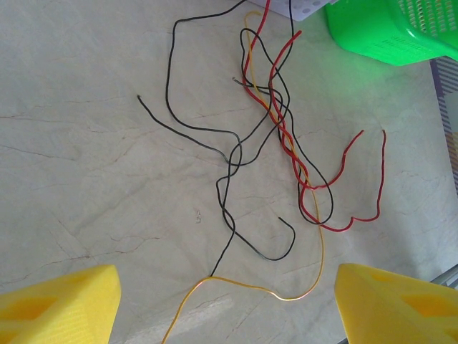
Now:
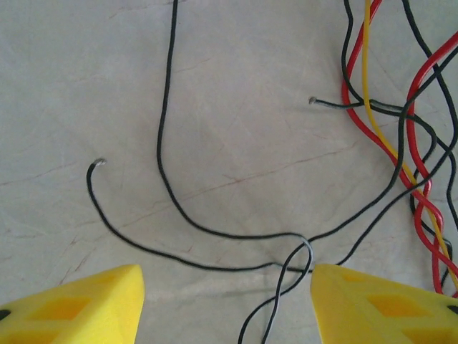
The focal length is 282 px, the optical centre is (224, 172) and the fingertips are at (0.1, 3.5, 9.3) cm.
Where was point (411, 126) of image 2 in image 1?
[272, 94]
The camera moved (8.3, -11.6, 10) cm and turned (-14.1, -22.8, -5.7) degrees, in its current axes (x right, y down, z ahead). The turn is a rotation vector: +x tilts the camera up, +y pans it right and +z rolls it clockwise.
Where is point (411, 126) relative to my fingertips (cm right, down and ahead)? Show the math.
In image 1: (272, 94)
Lens distortion: small
Without the rotation = (272, 94) rotated by (14.1, 22.8, 5.7) degrees = (434, 1)
Shift in y = 1 − 126 = -125 px
Pixels from centre = 1 − 172 = -171 px
Depth = (focal length × move down − pixels from centre × move ahead) / shift = (282 × (-11.6) − (-171) × 10) / (-125) = (-3271.2 − (-1710)) / (-125) = -1561.2 / (-125) = 12.5 cm
Right of the camera = (x − centre x) × depth / focal length = (411 − 224) × 12.5 / 282 = 8.3 cm
Down from the camera = (y − centre y) × depth / focal length = (126 − 172) × 12.5 / 282 = -2.0 cm
From the fingertips = (right, down, depth) − fingertips = (8.3, -2.0, 12.5) − (0.1, 3.5, 9.3) = (8.2, -5.5, 3.2) cm
Between the fingers? no
